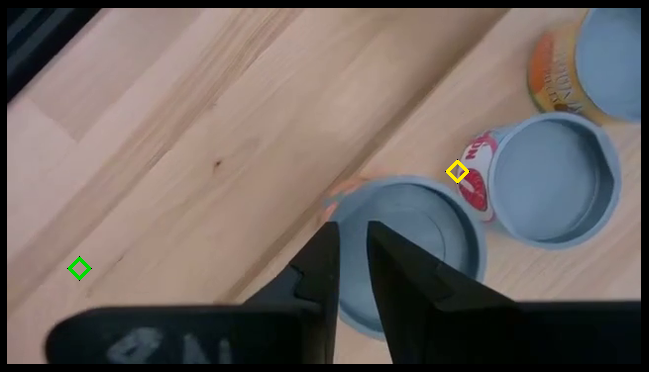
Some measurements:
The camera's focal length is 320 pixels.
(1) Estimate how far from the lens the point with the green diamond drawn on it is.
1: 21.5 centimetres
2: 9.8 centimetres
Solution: 1
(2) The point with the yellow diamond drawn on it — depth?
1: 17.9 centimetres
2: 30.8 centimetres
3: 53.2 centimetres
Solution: 1
